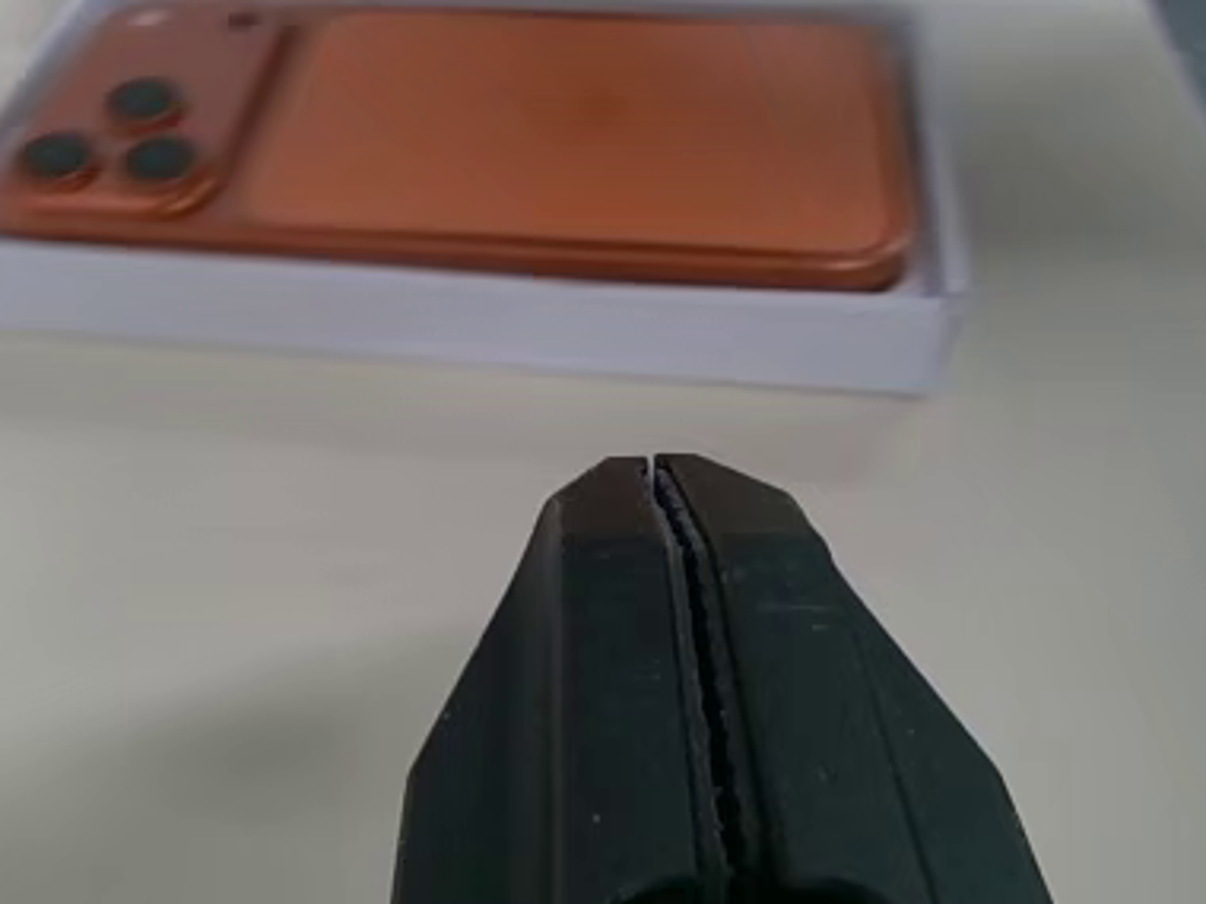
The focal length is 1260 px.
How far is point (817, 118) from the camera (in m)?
0.222
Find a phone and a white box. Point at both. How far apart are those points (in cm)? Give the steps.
Phone: pixel (769, 166), depth ≈ 21.3 cm
White box: pixel (845, 340), depth ≈ 19.9 cm
Difference in the image plane ≈ 3.2 cm
Depth difference = 21.3 - 19.9 = 1.4 cm
Total distance = sqrt(difference in the image plane^2 + depth difference^2) = sqrt(3.2^2 + 1.4^2) = 3.5 cm
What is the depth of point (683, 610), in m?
0.071
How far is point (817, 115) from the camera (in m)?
0.223
